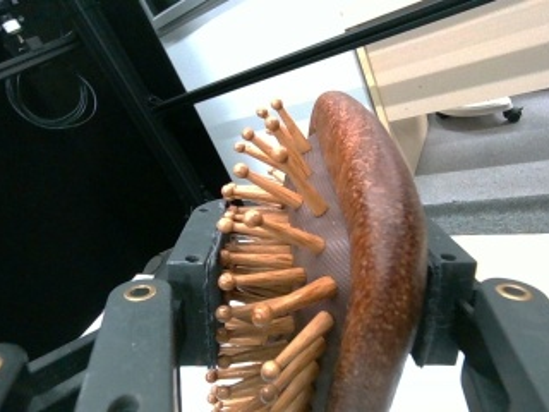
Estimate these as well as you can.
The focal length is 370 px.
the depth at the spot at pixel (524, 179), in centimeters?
Maybe 127 centimeters.

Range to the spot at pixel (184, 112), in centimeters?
134 centimeters or so.

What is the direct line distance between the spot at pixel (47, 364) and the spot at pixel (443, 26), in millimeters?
Roughly 1269 millimeters.

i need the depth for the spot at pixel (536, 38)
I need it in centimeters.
Its depth is about 101 centimeters.

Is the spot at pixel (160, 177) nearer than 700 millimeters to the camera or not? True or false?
false

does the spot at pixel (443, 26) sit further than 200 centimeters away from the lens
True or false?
false

